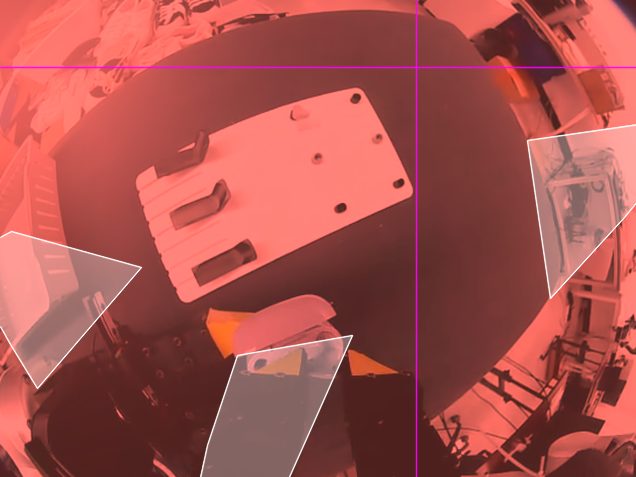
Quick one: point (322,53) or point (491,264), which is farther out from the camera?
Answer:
point (491,264)
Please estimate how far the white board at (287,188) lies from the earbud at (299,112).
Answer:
82 mm
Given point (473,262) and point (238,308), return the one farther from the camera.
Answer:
point (473,262)
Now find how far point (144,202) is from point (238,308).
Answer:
165 mm
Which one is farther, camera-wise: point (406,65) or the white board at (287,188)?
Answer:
point (406,65)
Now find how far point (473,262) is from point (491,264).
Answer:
49 mm
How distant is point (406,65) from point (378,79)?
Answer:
73 mm
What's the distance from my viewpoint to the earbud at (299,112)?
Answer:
229 mm
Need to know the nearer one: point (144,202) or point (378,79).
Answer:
point (144,202)
